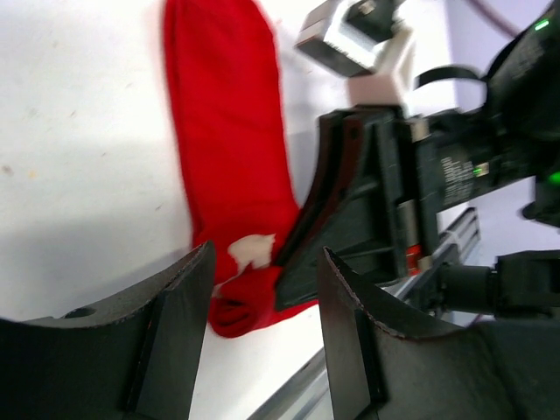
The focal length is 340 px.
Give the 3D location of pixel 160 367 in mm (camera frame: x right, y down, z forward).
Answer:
(-29, 38, 84)

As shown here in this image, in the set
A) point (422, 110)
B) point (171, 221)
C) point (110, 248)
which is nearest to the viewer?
point (110, 248)

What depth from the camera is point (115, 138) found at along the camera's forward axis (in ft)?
0.513

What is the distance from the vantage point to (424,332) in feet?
0.206

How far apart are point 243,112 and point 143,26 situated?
0.070 meters

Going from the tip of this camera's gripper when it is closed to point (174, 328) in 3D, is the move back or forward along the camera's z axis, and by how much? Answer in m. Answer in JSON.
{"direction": "back", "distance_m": 0.055}

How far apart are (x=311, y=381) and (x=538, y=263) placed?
29.9 centimetres

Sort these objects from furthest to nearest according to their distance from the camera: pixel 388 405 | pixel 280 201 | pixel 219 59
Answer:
1. pixel 280 201
2. pixel 219 59
3. pixel 388 405

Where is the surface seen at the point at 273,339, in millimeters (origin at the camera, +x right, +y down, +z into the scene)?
(-4, 87, 232)

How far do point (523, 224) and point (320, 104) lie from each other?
1.854 ft

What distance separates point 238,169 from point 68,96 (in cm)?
9.3

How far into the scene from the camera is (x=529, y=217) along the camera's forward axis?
23.0 cm

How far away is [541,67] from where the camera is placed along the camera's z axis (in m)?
0.163

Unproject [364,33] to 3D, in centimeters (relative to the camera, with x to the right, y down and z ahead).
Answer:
(4.5, -9.4, 18.0)

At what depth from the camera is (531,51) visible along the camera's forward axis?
0.166 meters

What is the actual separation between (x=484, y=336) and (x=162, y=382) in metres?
0.078

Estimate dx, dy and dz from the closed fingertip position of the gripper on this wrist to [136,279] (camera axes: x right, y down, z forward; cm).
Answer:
(-6.1, 1.4, 1.3)

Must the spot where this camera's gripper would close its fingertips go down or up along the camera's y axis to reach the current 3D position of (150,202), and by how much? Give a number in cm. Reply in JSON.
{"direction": "up", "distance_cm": 2.2}

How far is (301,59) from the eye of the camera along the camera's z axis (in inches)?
10.58

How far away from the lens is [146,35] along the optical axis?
0.170m

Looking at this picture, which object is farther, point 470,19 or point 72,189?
point 470,19

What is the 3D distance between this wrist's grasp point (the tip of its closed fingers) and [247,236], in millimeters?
61

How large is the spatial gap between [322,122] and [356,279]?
14.0 centimetres

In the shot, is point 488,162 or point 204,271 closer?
point 204,271

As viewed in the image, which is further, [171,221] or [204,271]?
[171,221]

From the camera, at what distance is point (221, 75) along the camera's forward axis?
0.200 metres

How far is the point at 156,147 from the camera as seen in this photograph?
0.172 m
